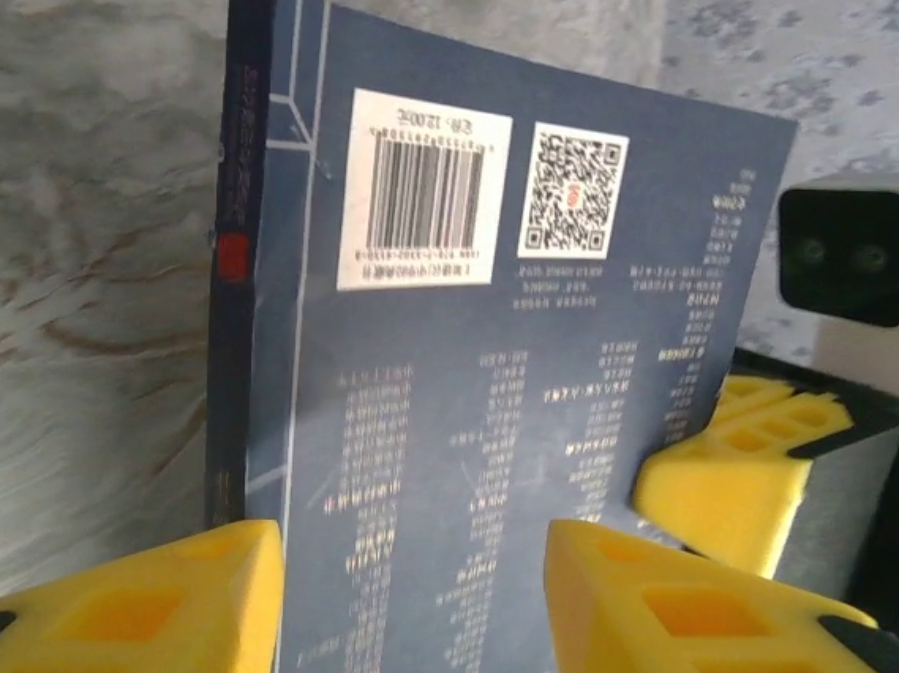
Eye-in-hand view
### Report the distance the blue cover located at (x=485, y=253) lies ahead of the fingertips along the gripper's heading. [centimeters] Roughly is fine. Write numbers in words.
four centimetres

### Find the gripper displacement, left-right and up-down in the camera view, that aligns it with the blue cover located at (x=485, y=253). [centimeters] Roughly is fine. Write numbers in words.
one centimetre right, four centimetres up

